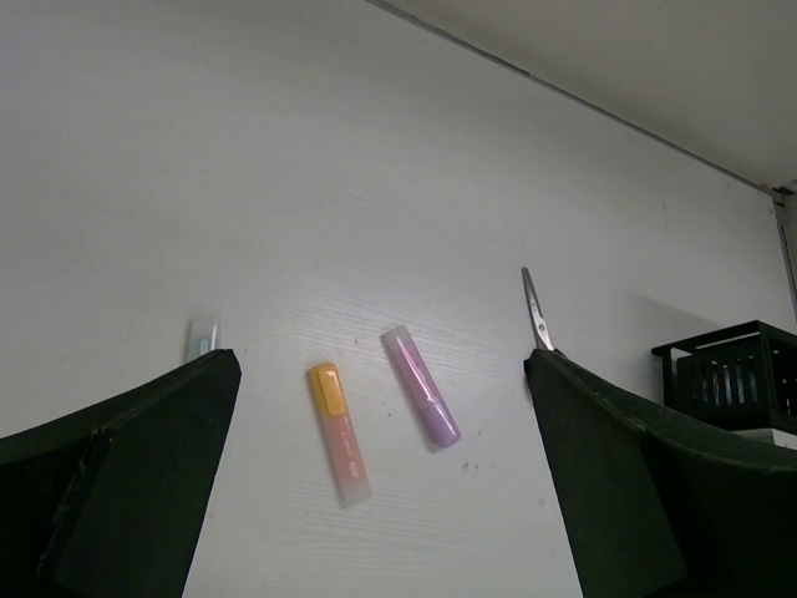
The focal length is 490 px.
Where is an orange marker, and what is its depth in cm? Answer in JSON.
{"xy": [325, 379], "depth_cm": 41.1}
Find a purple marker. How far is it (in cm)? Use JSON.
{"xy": [438, 420], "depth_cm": 43.8}
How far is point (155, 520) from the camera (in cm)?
10.0
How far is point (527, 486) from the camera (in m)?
0.469
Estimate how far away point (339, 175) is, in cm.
49.4
